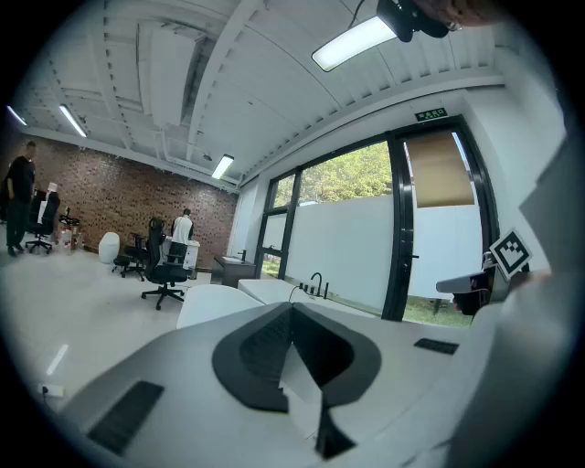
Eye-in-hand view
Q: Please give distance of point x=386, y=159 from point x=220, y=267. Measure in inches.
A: approximately 116.0in
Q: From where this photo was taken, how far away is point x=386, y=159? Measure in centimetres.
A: approximately 158.2cm
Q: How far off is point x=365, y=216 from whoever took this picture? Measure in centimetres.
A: approximately 170.4cm
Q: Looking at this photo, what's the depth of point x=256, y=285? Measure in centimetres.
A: approximately 175.1cm
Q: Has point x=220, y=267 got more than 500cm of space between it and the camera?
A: no
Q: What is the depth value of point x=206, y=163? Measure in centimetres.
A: approximately 357.8cm
